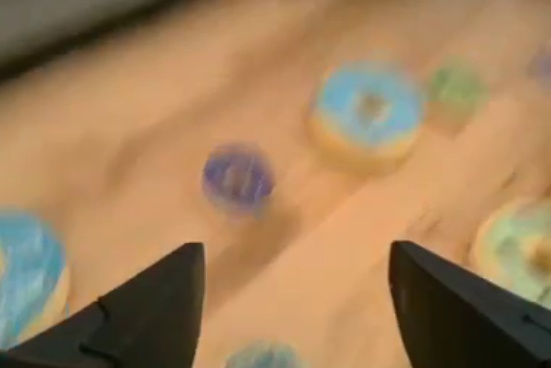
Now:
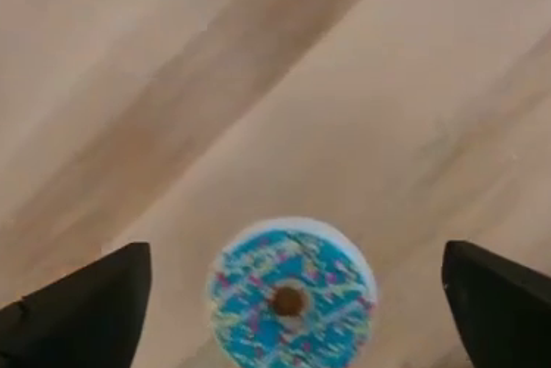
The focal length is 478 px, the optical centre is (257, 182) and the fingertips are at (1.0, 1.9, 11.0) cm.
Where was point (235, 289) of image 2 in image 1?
out of view
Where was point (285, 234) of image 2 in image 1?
[264, 346]
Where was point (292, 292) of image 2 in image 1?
out of view
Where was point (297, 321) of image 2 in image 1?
out of view
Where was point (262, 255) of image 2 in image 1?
[250, 357]
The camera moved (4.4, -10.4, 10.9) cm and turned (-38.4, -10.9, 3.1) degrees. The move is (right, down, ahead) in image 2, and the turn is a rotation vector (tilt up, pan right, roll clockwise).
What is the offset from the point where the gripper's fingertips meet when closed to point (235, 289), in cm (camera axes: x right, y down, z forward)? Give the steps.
Match in image 1: out of view, so can't triangulate
Depth by eye ~ 13.8 cm
Right of the camera = (x - centre x) * depth / focal length = (235 - 257) * 13.8 / 478 = -0.6 cm
Down from the camera = (y - centre y) * depth / focal length = (289 - 182) * 13.8 / 478 = 3.1 cm
Offset = (right, down, depth) - fingertips = (-0.6, 3.1, 13.8) - (1.0, 1.9, 11.0) = (-1.6, 1.2, 2.8) cm
Between the fingers? no
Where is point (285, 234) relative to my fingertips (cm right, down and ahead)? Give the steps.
Match in image 1: (264, 346)
Lens distortion: small
With the camera's turn undone = (264, 346) rotated by (38.4, 10.9, -3.1) degrees = (360, 9)
Shift in y = 9 - 234 = -225 px
Pixels from centre = 9 - 182 = -173 px
Depth = (focal length * move down - pixels from centre * move ahead) / shift = (478 * (-10.4) - (-173) * 10.9) / (-225) = (-4971.2 - (-1885.7)) / (-225) = -3085.5 / (-225) = 13.7 cm
Right of the camera = (x - centre x) * depth / focal length = (285 - 257) * 13.7 / 478 = 0.8 cm
Down from the camera = (y - centre y) * depth / focal length = (234 - 182) * 13.7 / 478 = 1.5 cm
Offset = (right, down, depth) - fingertips = (0.8, 1.5, 13.7) - (1.0, 1.9, 11.0) = (-0.2, -0.4, 2.7) cm
Between the fingers? no
